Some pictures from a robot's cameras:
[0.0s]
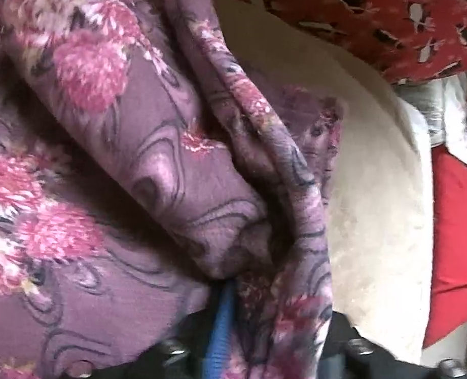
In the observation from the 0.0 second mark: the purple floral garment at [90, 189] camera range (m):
0.127
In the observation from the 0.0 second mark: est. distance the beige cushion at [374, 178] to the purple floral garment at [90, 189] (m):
0.249
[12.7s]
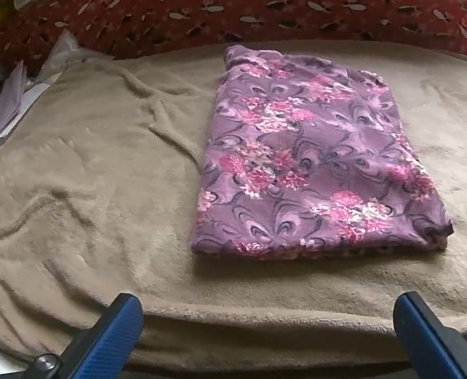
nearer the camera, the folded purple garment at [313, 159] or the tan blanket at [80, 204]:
folded purple garment
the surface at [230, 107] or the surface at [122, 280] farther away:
surface at [230, 107]
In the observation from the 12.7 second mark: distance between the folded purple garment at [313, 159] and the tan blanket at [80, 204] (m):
0.275
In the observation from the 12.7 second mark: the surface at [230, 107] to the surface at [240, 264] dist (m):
0.182
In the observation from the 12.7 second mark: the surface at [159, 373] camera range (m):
0.242
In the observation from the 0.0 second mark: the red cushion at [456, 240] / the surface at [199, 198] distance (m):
0.505
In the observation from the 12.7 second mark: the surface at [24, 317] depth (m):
0.262
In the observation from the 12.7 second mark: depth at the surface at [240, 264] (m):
0.262
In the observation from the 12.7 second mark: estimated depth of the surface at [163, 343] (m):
0.238
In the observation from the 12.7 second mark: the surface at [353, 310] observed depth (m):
0.219
